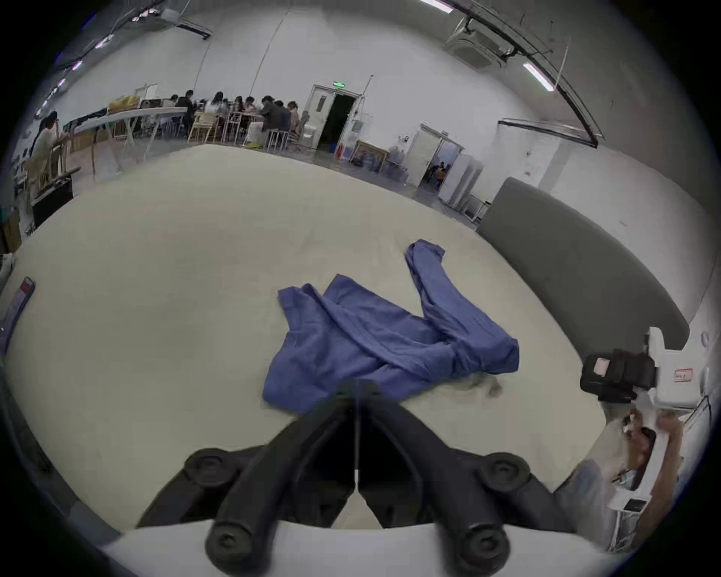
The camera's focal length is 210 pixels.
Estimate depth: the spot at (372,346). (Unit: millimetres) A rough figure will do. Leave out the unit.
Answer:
270
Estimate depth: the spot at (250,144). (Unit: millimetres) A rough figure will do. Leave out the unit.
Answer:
3372
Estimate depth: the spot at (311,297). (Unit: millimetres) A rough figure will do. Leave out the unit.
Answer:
300
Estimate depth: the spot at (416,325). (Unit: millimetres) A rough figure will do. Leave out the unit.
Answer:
339
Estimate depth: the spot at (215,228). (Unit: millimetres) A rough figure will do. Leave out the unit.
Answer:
346
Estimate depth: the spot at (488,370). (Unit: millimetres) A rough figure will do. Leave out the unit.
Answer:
285
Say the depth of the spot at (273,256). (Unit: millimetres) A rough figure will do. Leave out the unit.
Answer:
349
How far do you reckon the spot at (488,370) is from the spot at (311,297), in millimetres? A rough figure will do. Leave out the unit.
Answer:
299
